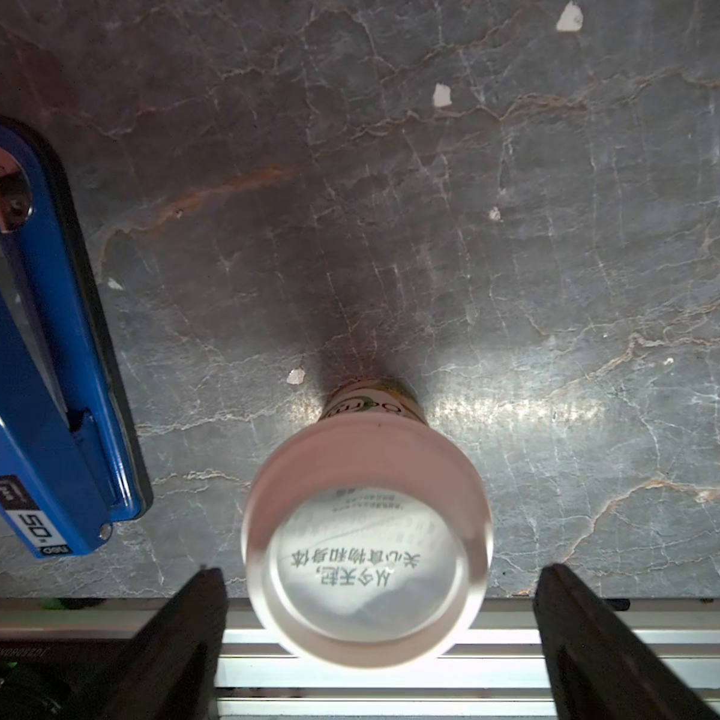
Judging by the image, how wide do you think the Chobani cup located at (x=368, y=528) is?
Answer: 68 millimetres
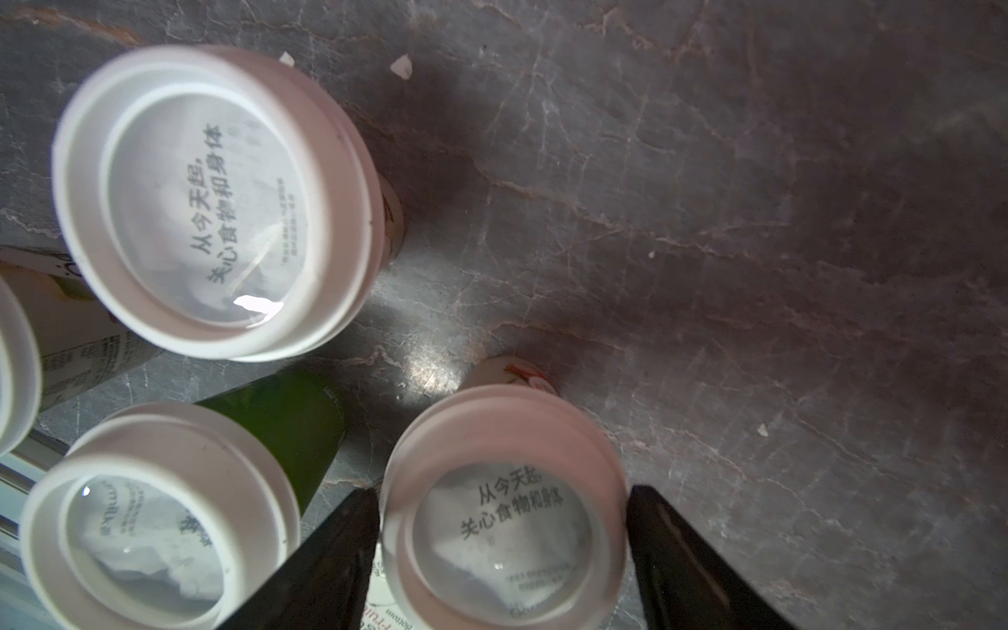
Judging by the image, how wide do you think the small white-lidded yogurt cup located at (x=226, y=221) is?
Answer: 69 millimetres
